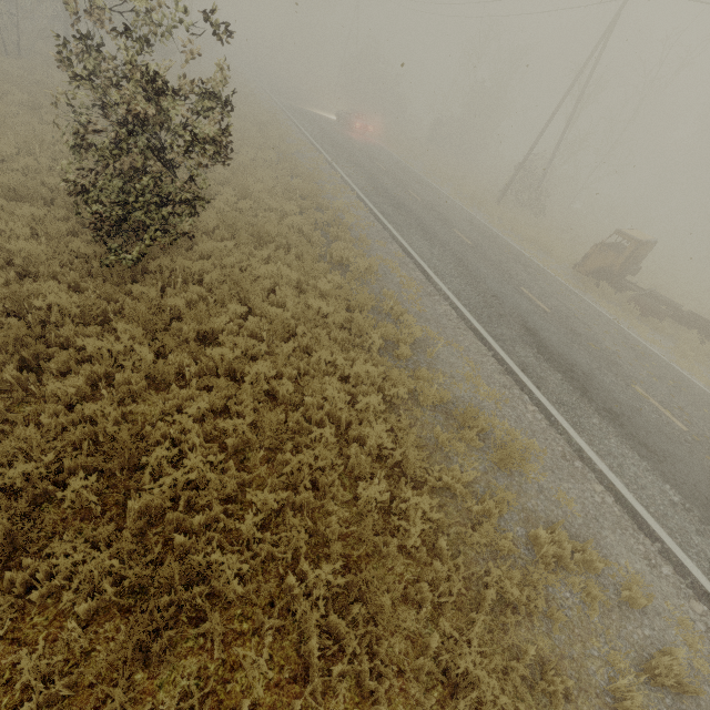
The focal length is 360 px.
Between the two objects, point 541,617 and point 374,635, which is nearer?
point 374,635

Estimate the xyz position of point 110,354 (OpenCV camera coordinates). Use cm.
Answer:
(-418, -1, 606)

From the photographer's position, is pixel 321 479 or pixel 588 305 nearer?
pixel 321 479

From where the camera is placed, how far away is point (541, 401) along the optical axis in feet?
27.2

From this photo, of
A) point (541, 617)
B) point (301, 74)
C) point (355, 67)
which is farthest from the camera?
point (301, 74)

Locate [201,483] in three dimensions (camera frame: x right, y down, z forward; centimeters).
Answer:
(-216, 180, 500)

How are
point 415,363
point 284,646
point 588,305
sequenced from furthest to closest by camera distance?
point 588,305 → point 415,363 → point 284,646

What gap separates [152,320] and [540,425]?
8577 mm

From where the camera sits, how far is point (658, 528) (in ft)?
20.7

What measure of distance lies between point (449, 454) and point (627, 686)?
139 inches

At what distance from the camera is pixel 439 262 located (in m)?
13.0

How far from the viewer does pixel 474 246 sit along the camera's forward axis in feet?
50.2

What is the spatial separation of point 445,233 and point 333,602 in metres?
14.7

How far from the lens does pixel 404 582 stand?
190 inches

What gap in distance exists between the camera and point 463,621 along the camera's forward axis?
4578mm

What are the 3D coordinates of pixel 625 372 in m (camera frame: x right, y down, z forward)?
(7.82, 0.50, 10.28)

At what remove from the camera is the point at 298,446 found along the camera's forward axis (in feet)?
19.6

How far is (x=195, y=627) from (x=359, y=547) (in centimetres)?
215

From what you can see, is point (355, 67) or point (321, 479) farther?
point (355, 67)

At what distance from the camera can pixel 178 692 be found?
137 inches

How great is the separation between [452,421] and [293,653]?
463cm

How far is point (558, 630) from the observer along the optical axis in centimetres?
453
